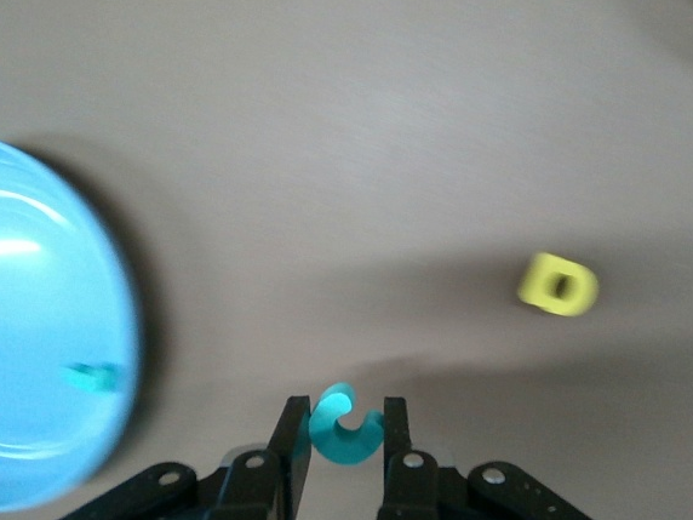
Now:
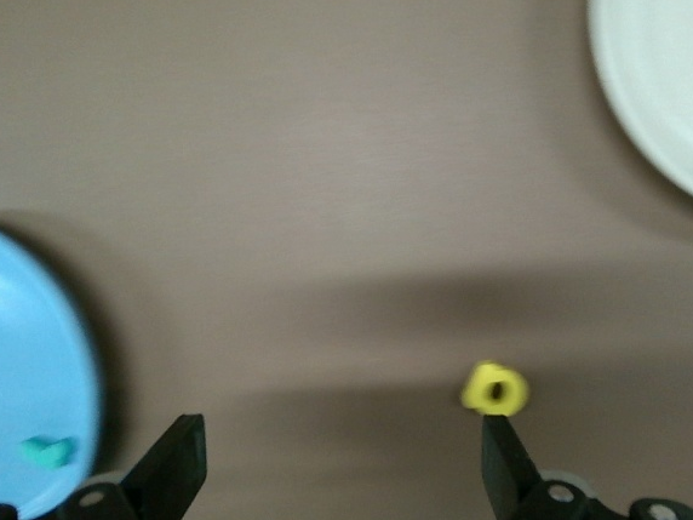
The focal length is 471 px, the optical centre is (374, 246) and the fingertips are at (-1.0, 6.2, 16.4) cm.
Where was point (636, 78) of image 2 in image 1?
out of view
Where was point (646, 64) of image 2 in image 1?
out of view
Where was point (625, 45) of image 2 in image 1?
out of view
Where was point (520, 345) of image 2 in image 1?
[586, 234]
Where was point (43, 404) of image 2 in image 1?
[82, 329]
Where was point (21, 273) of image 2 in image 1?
[57, 198]
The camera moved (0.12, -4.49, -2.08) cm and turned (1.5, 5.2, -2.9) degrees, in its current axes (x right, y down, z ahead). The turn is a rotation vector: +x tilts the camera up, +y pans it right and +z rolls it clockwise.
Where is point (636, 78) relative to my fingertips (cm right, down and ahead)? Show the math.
In image 1: out of view, so can't triangulate
Depth ≈ 21.0 cm
Right of the camera ≈ 11.8 cm
Down from the camera ≈ -7.6 cm
Offset = (right, down, depth) − fingertips = (11.8, -7.6, 21.0) − (-1.0, 6.2, 16.4) = (12.8, -13.8, 4.6) cm
If I closed now, would that point be between the fingertips? no
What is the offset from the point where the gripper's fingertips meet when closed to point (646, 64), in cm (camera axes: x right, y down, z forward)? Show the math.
In image 1: out of view, so can't triangulate
Depth ≈ 21.3 cm
Right of the camera = (x − centre x) × depth / focal length = (646 − 374) × 21.3 / 471 = 12.3 cm
Down from the camera = (y − centre y) × depth / focal length = (64 − 246) × 21.3 / 471 = -8.2 cm
Offset = (right, down, depth) − fingertips = (12.3, -8.2, 21.3) − (-1.0, 6.2, 16.4) = (13.3, -14.4, 4.9) cm
If I closed now, would that point be between the fingertips? no
